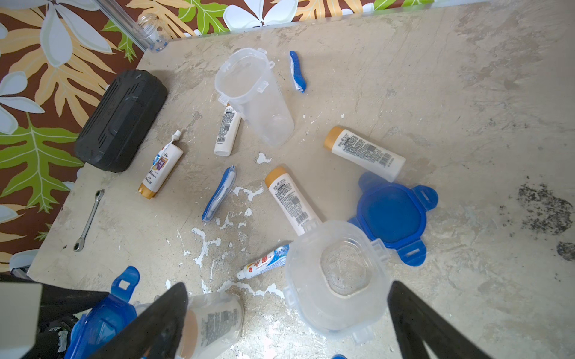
Query: Range to the wrench at column 88, row 220? Answer in cm. Leave out the unit.
Result: 49.2
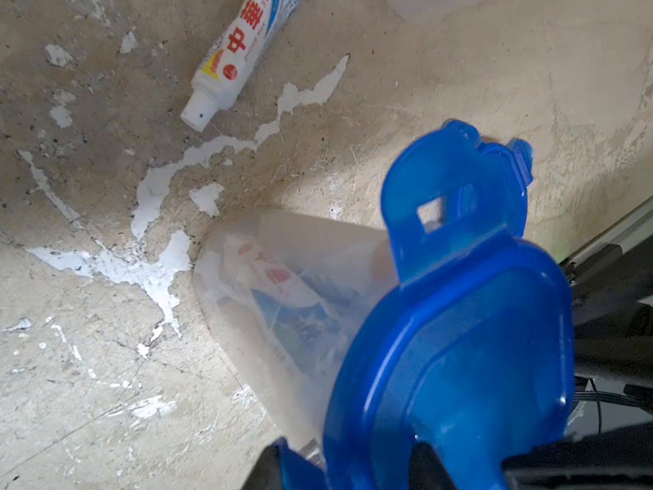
Query: Range to the spot at column 66, row 36? Answer in cm. Leave out the unit.
Result: 16.7
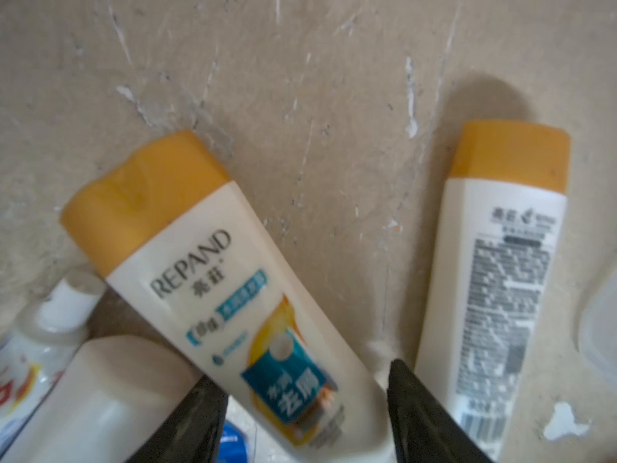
Query: Range to the spot at column 376, row 196? Answer in cm. Leave out the unit.
Result: 9.9
